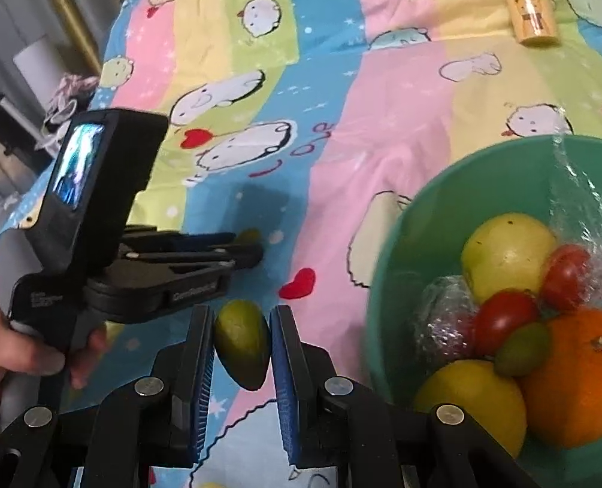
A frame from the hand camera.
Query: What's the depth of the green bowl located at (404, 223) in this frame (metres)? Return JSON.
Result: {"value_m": 0.16}
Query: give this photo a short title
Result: two grippers beside a fruit bowl
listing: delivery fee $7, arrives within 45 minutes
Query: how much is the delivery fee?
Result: $7
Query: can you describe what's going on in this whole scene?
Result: a black gripper is holding a small green oval item over a colorful striped cloth with cartoon animals and hearts. on the right there's a green bowl with red, yellow and orange fruit-like items and some clear plastic. on the left, a hand is holding another black gripper device.
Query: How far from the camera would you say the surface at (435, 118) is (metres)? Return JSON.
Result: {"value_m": 0.30}
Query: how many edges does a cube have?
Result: 12 edges
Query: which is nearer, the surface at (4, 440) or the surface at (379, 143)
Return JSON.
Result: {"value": "surface at (4, 440)"}
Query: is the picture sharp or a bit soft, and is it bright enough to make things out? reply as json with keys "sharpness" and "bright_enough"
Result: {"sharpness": "a bit soft", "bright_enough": true}
